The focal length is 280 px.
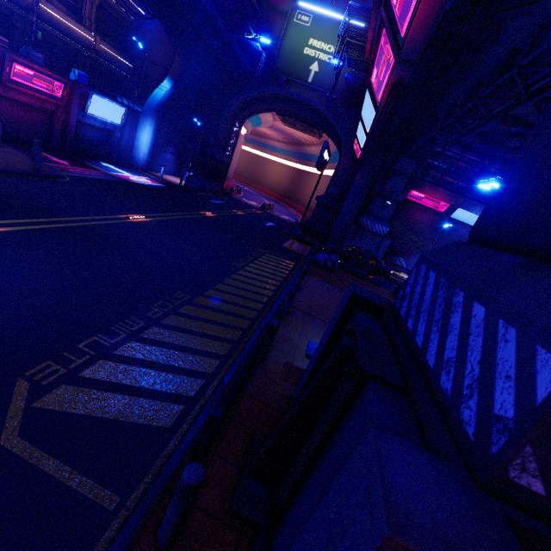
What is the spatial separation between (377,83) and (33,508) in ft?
50.0

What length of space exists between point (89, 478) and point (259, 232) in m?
18.8

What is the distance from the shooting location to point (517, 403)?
156 centimetres

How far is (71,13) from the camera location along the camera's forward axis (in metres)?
22.2

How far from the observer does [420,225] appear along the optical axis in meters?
28.3

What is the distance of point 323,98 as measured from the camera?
1046 inches

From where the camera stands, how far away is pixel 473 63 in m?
12.0

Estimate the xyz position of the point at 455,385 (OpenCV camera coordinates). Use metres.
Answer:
(1.38, 0.85, 2.12)

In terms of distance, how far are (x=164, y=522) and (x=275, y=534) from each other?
1265mm

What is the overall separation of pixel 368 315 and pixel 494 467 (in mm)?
2622

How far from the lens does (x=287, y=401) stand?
552 centimetres

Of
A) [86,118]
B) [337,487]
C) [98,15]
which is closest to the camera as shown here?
[337,487]

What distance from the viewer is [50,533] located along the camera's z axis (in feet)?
9.22

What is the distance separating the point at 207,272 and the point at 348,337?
25.6ft

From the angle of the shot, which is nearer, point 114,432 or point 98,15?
point 114,432

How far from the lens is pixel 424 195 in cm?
2681

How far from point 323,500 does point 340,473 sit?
0.88 ft

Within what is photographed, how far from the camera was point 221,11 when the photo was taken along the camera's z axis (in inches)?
750

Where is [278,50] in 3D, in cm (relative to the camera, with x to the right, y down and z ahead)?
(28, -2113, 2586)

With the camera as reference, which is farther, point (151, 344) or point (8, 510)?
point (151, 344)

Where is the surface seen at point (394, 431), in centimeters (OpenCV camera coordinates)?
(85, 112, 197)

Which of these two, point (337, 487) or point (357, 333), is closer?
point (337, 487)

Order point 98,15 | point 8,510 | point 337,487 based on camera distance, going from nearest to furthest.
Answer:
point 337,487, point 8,510, point 98,15
